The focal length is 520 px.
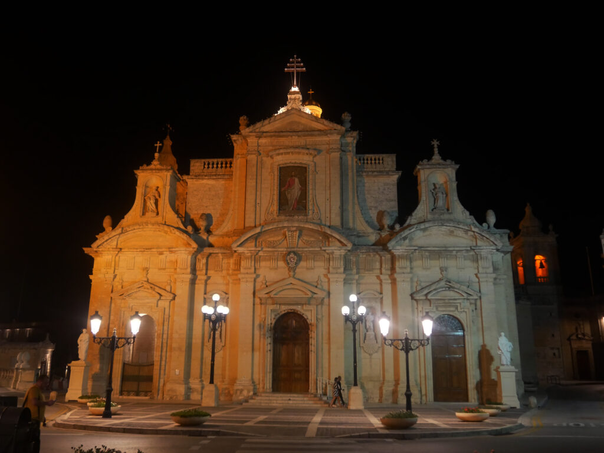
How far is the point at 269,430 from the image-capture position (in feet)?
52.0

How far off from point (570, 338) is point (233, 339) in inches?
1241

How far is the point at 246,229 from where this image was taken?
92.4 ft

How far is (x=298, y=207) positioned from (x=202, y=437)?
15724mm

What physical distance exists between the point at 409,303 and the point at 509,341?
16.9 ft

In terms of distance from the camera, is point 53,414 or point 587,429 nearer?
point 587,429

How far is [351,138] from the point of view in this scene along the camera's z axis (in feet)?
96.1

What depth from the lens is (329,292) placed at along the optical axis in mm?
26516

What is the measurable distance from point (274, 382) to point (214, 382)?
296cm

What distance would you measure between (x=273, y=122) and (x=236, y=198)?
477 cm

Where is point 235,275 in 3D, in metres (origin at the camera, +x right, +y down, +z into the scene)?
(-3.47, 2.59, 27.38)

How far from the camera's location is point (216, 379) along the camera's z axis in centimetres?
2623

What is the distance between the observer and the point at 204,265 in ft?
91.0

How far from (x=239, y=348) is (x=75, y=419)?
925cm

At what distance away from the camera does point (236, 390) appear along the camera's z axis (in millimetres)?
25172

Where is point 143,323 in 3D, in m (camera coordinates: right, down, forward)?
(-8.78, 5.40, 29.03)

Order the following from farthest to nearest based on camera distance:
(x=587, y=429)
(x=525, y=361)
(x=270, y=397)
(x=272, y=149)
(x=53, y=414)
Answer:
(x=525, y=361)
(x=272, y=149)
(x=270, y=397)
(x=53, y=414)
(x=587, y=429)

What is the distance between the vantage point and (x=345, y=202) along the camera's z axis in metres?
28.5

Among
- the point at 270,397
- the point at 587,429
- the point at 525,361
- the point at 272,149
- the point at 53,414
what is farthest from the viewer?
the point at 525,361

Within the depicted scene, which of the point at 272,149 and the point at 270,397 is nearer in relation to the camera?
the point at 270,397

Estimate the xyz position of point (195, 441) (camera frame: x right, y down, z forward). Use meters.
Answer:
(-2.85, 5.76, 14.00)

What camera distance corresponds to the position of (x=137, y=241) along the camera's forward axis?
93.1ft

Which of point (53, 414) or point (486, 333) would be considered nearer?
point (53, 414)
